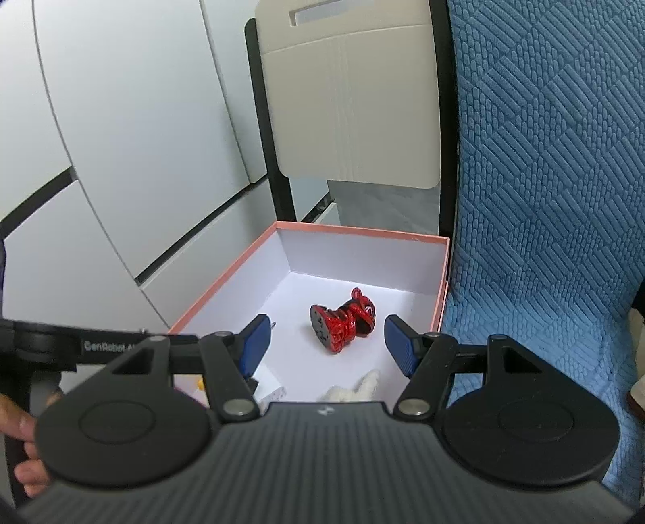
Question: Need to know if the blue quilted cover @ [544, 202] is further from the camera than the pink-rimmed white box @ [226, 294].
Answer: no

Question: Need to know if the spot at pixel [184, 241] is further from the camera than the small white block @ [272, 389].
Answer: yes

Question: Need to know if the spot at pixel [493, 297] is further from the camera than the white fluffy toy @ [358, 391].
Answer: yes

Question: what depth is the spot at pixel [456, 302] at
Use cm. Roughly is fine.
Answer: 45 cm.

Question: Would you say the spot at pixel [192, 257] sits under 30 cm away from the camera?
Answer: no

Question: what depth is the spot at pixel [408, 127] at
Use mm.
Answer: Its depth is about 380 mm.

